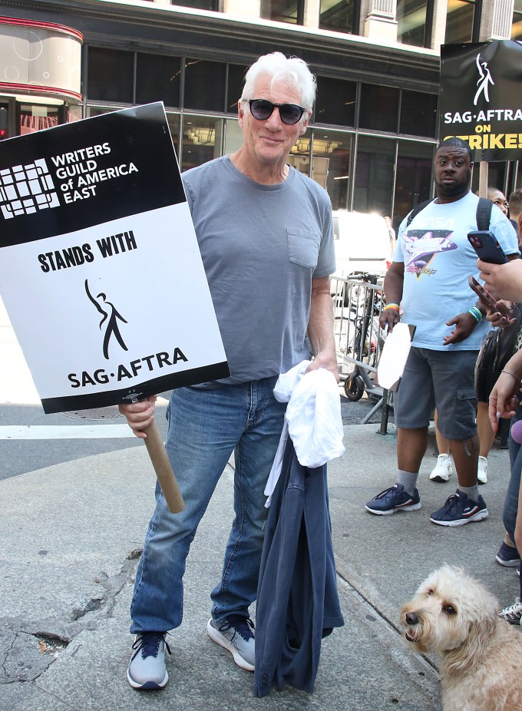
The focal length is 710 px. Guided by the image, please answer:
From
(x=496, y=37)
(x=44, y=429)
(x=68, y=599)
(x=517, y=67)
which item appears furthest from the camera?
(x=496, y=37)

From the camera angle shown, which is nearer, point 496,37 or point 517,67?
point 517,67

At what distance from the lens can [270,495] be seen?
2617 mm

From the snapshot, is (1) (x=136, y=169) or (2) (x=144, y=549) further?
(2) (x=144, y=549)

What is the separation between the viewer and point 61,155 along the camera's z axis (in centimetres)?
208

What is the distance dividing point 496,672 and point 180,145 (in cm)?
1709

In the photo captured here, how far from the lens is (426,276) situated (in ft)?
13.8

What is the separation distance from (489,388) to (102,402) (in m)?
2.50

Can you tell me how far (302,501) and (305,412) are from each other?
0.31m

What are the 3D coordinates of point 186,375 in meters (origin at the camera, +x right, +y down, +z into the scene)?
(-0.24, 0.06, 2.28)

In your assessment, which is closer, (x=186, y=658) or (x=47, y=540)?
(x=186, y=658)

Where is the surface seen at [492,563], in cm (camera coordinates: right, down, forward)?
(123, 111, 380)

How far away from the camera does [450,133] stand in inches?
192

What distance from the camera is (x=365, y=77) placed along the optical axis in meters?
20.4

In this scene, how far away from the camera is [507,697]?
228 centimetres

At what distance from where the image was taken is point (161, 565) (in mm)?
2621

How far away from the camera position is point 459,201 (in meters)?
4.20

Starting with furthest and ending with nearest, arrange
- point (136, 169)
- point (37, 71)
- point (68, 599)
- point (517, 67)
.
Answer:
point (37, 71) > point (517, 67) > point (68, 599) > point (136, 169)

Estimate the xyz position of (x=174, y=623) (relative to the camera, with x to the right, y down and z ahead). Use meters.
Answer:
(-0.33, 1.02, 2.71)

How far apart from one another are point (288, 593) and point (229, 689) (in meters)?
0.51

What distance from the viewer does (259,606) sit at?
2.57 m

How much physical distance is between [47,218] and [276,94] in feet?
3.06

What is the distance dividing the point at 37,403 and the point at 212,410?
4.96m
